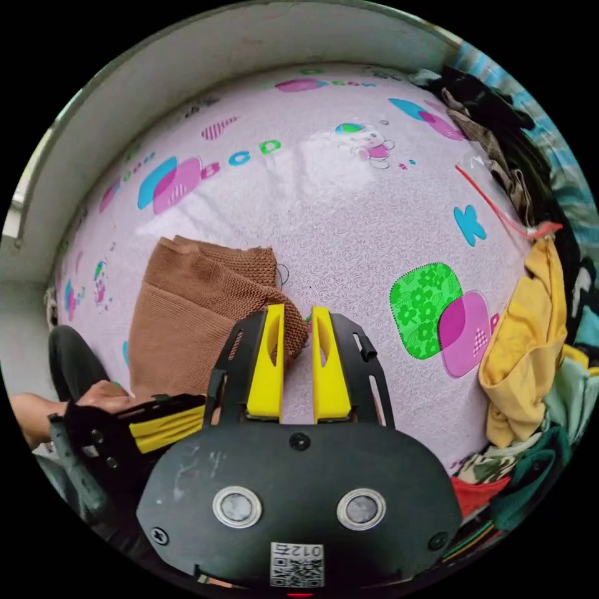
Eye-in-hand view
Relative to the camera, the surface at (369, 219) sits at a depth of 207 mm.
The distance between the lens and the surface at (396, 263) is 202 mm.
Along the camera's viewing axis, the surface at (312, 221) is 214 mm out.
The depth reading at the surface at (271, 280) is 191 mm.
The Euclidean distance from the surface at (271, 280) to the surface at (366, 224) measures 144 mm.
